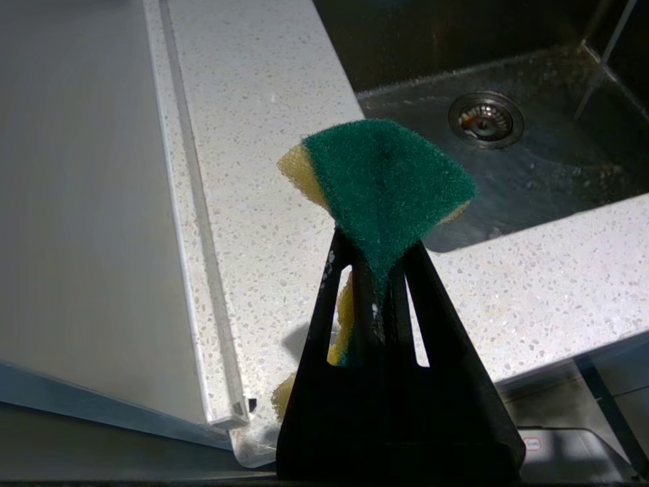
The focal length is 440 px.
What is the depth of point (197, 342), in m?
0.300
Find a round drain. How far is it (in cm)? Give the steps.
Pixel: (486, 119)
Edges: (449, 120), (523, 120)
Span in pixels = 523 - 449 = 74 px
Real span ≈ 11.7 cm
Distance from the camera = focal length · real span / span in pixels = 440 · 11.7 / 74 = 69.6 cm
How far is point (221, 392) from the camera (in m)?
0.285
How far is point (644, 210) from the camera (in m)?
0.338
